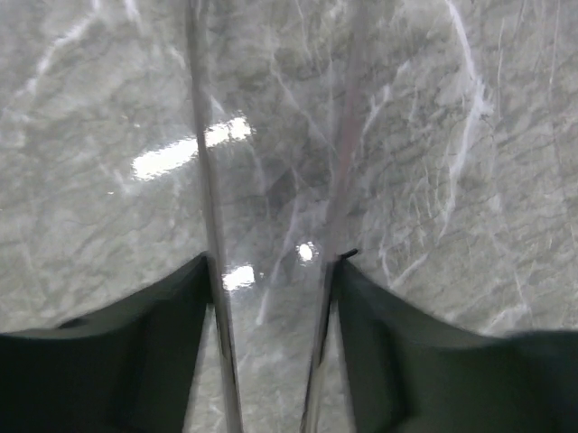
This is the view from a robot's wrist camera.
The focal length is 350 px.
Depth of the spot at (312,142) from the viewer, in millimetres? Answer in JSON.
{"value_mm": 188}
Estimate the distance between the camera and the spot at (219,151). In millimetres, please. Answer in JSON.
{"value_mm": 188}
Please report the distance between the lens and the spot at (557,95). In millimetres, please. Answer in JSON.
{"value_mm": 187}
